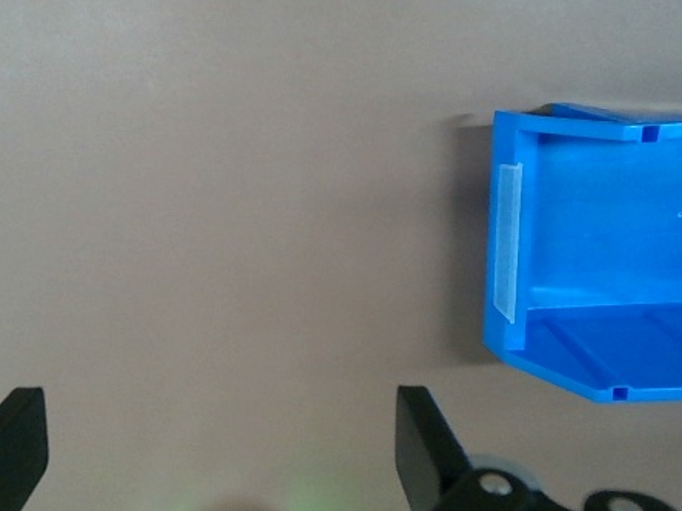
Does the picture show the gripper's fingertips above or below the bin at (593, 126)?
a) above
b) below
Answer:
b
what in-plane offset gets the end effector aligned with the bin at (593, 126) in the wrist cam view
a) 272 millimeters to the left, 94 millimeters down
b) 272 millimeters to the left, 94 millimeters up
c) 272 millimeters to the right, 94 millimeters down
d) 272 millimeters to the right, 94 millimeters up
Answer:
d
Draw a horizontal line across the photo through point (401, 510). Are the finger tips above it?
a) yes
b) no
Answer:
a
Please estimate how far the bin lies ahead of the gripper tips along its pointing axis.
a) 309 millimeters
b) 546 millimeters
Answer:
a
